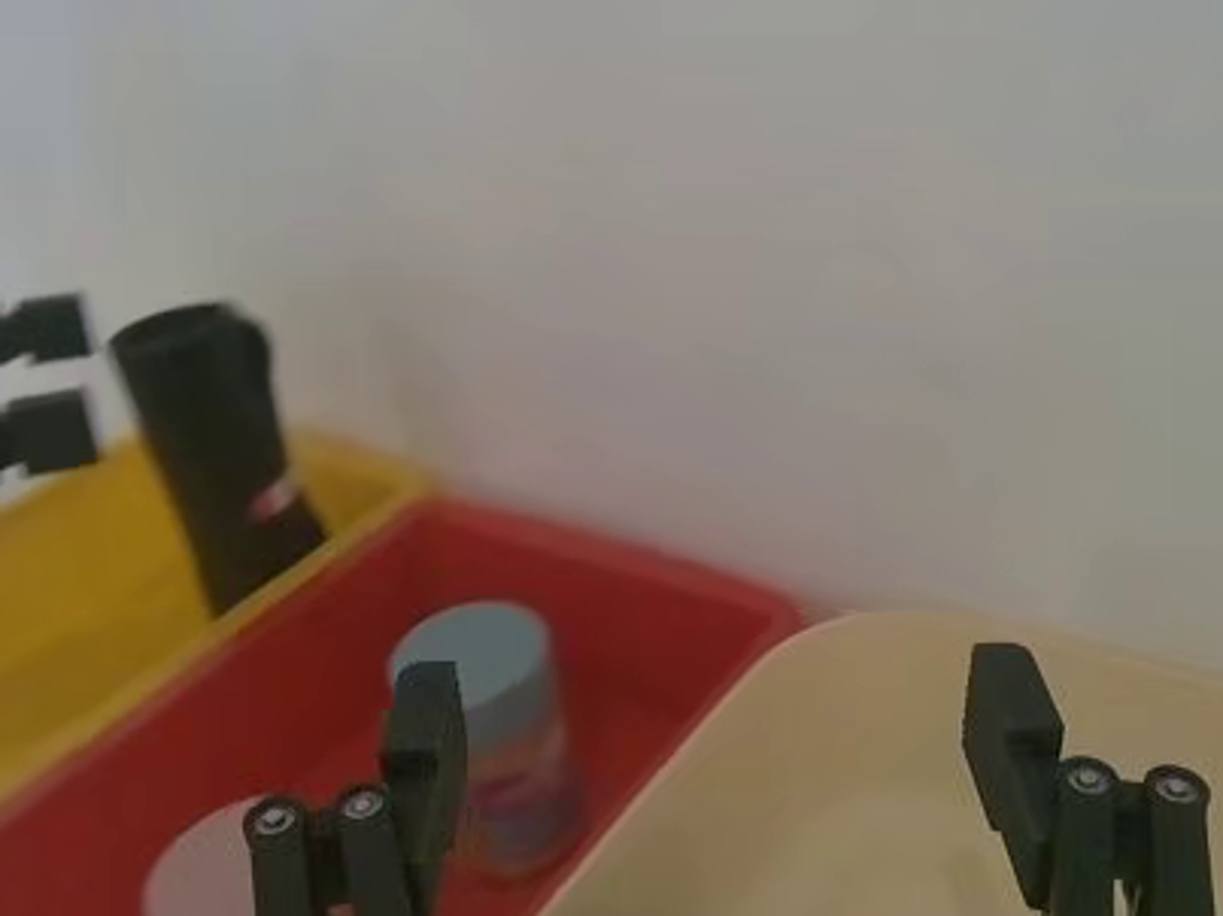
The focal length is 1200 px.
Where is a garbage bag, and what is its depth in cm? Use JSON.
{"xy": [213, 447], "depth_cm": 42.5}
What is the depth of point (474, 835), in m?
0.382
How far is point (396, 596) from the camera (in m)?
0.469
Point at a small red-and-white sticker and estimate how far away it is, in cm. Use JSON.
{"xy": [274, 501], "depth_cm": 44.8}
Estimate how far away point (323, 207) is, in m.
0.475
